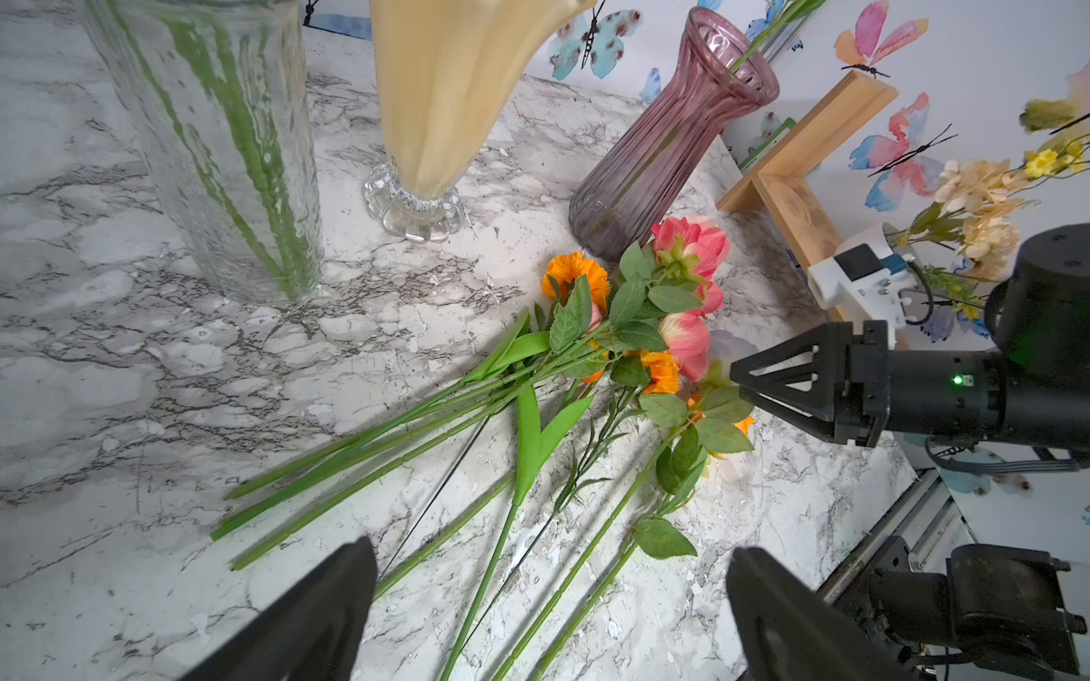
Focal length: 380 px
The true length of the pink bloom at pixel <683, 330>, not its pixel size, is 6.2 cm.
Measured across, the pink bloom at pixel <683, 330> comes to 4.3 cm.
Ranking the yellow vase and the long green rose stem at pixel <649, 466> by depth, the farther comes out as the long green rose stem.
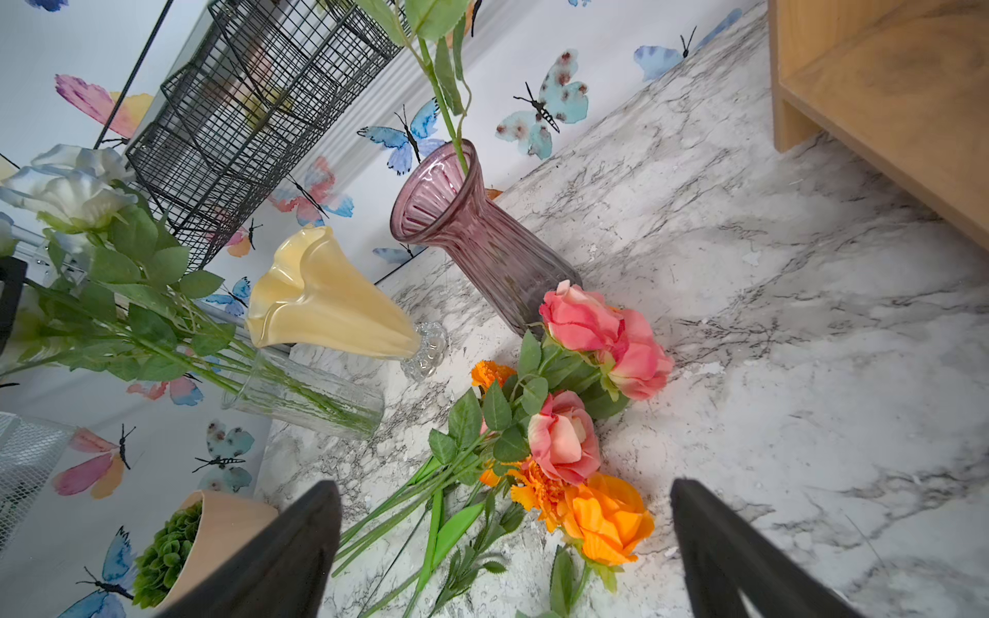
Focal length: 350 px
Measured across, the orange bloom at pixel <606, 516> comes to 5.9 cm.
